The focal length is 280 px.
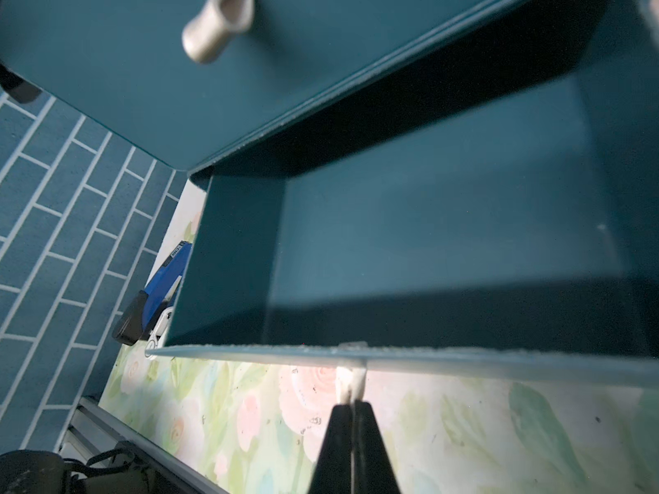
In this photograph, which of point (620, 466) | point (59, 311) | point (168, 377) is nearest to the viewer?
point (620, 466)

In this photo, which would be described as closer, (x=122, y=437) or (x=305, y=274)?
(x=305, y=274)

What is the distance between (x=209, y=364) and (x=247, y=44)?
32.7 centimetres

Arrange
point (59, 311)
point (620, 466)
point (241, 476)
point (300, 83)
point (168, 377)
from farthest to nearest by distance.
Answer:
point (59, 311) > point (168, 377) > point (241, 476) > point (620, 466) > point (300, 83)

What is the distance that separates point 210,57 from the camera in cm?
7.5

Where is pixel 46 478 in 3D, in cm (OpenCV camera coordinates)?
(-23.9, 18.2, 24.2)

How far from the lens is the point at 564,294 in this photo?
10.0 cm

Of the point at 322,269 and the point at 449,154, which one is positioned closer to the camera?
the point at 449,154

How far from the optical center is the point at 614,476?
0.12 m

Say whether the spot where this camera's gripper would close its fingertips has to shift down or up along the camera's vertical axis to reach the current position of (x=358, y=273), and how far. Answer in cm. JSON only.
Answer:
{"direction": "up", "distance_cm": 3.9}

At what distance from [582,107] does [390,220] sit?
0.09 metres

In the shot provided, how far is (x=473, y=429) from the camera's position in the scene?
160mm

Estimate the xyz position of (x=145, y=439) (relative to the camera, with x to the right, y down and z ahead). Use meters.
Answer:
(-0.230, 0.225, 0.354)

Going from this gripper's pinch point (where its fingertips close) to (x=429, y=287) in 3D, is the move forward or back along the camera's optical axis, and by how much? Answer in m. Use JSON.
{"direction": "forward", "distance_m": 0.036}

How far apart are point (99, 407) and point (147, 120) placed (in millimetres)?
540

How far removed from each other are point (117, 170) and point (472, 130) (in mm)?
662

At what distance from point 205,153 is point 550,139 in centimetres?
15.4

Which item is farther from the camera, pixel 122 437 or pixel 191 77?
pixel 122 437

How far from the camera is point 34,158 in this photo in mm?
488

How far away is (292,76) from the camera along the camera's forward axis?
0.10 metres

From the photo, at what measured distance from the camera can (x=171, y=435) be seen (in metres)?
0.32

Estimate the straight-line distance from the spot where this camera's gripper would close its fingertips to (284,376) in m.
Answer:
0.18

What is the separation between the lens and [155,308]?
391 mm

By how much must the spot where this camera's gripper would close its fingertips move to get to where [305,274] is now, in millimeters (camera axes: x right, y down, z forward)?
(-20, -37, 80)

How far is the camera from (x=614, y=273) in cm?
9.3

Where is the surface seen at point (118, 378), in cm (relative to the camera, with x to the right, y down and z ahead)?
(-33.8, 19.9, 45.8)

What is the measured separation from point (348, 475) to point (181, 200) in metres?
0.61
